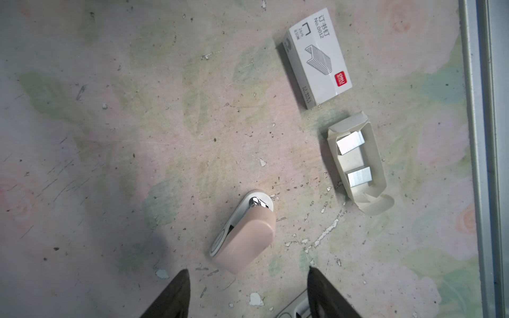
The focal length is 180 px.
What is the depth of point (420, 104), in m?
0.15
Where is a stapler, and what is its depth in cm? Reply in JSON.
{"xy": [245, 236], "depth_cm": 12.9}
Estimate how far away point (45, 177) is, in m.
0.15
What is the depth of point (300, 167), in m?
0.16
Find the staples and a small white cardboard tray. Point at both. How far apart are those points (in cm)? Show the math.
Staples: at (350, 144), depth ≈ 15.3 cm
Small white cardboard tray: at (374, 154), depth ≈ 15.2 cm
Offset across the image ≈ 2.2 cm
Depth offset = 15.3 - 15.2 = 0.1 cm
Distance = sqrt(offset across the image^2 + depth offset^2) = sqrt(2.2^2 + 0.1^2) = 2.2 cm
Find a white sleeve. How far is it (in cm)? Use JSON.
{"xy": [317, 57], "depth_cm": 13.2}
